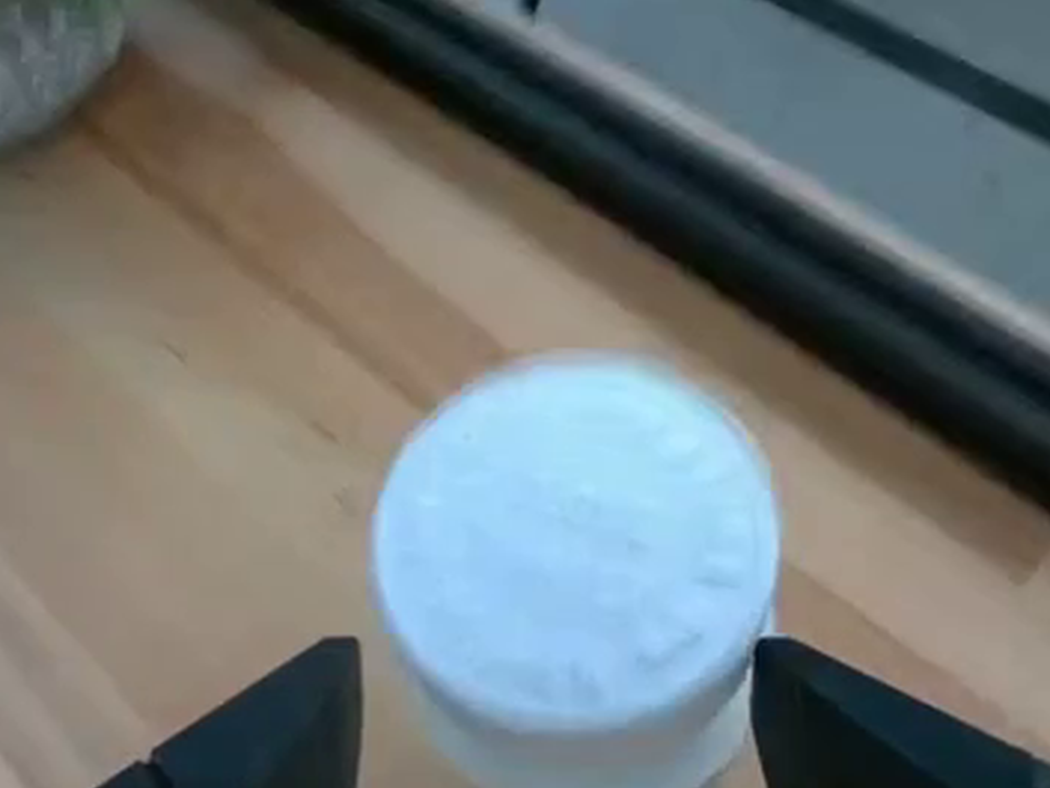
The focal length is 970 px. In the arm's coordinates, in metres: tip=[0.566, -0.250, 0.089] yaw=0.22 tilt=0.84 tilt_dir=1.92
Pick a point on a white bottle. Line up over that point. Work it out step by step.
White bottle: at (575, 521)
Where the gripper would land: (573, 674)
Offset right in the picture ≈ 0.002 m
Offset up in the picture ≈ 0.013 m
Picture right, in the arm's axes = (cos(yaw), sin(yaw)) = (cos(0.22), sin(0.22)) = (0.976, 0.218)
Picture up, in the arm's axes = (-sin(yaw), cos(yaw)) = (-0.218, 0.976)
Move = offset right × picture right + offset up × picture up = 0.002 × (0.976, 0.218) + 0.013 × (-0.218, 0.976) = (-0.001, 0.013) m
Target = tip + move = (0.566, -0.250) + (-0.001, 0.013) = (0.565, -0.237) m
Distance to move = √((-0.001)² + 0.013²) = 0.013 m
Already lined up (within 0.02 m)? 0.013 < 0.02, so yes
